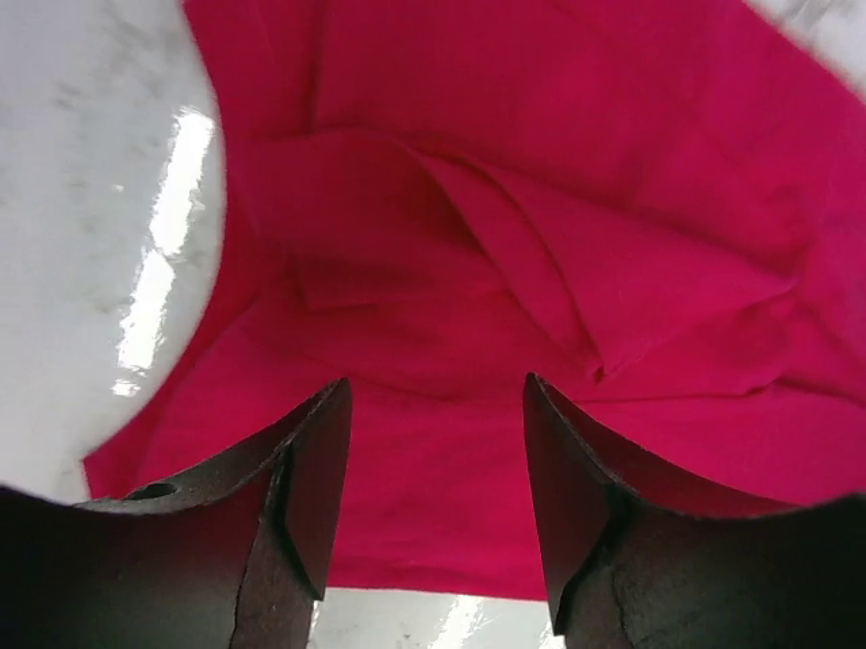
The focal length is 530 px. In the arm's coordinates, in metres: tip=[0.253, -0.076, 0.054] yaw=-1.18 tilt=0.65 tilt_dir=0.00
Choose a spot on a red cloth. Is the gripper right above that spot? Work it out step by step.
Red cloth: at (602, 196)
Spot straight below the gripper: (402, 347)
Gap right in the picture ≈ 0.074 m
Gap up in the picture ≈ 0.051 m
Picture right, in the arm's axes = (cos(yaw), sin(yaw)) = (cos(-1.18), sin(-1.18)) = (0.381, -0.925)
Picture up, in the arm's axes = (-sin(yaw), cos(yaw)) = (0.925, 0.381)
Move = gap right * picture right + gap up * picture up = 0.074 * (0.381, -0.925) + 0.051 * (0.925, 0.381) = (0.075, -0.049) m
Target = tip + move = (0.253, -0.076) + (0.075, -0.049) = (0.328, -0.125) m
Length of the move = sqrt(0.075^2 + (-0.049)^2) = 0.090 m
Lined up (within 0.02 m)? 0.090 >= 0.02, so no
